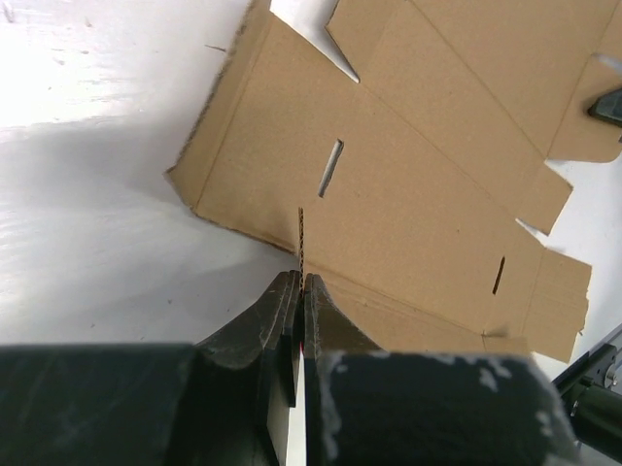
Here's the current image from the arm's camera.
Measure the paper box near column 409, row 184 to the spot at pixel column 488, row 245, straight line. I need it in cm.
9.5 cm.
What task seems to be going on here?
Folding a cardboard box
Pick the nearer of the spot at pixel column 516, row 241 and the spot at pixel column 246, row 292.
The spot at pixel column 246, row 292.
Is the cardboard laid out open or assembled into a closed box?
Laid out open
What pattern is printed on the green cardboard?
The cardboard is plain brown, not green or patterned
Looking at this photo, is the spot at pixel column 170, row 338 or the paper box near column 409, row 184 farther from where the picture was taken?
The paper box near column 409, row 184.
Distance of the spot at pixel column 416, row 17 from the lens (cm)?
19.9 cm.
